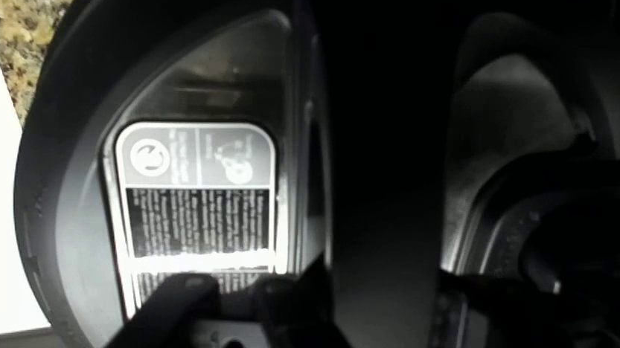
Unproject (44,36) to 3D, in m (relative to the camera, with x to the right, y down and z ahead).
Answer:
(-0.194, -0.100, 0.390)

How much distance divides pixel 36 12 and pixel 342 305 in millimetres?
354

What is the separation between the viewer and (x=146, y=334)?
10.2 centimetres

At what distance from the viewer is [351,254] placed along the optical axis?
13.5 centimetres

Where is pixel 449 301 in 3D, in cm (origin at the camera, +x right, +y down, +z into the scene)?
(3.7, 3.4, 14.8)

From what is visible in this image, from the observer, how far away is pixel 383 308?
0.450 ft

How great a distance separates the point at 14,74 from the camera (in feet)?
1.303

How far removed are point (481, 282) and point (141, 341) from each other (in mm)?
86

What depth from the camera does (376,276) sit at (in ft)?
0.447

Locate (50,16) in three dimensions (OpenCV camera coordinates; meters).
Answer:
(-0.187, -0.113, 0.386)

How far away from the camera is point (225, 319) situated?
0.118 meters

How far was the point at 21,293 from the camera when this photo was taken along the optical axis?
637 mm

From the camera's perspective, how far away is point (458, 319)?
147mm

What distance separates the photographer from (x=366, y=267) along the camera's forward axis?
13.6cm

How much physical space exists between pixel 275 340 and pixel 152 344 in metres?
0.023

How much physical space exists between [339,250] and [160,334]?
50mm
